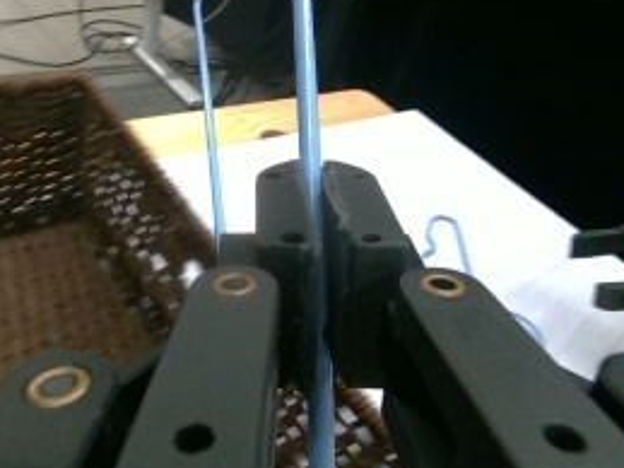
Q1. Would the point at (362,121) be more than 100 cm from the camera in this shot? Answer yes or no.
A1. no

Q2. How far away does the point at (18,59) sit from the point where this was shot? Roughly is fine.
A2. 173 cm

Q3. Which has the larger depth value, the point at (437,249) or the point at (360,3)?
A3. the point at (360,3)

Q4. The point at (362,121) from the point at (295,363), distance? Roughly is fine.
A4. 64 cm

Q5. Give me the range from the camera to the point at (295,363). Roughly is fine.
A5. 9 cm

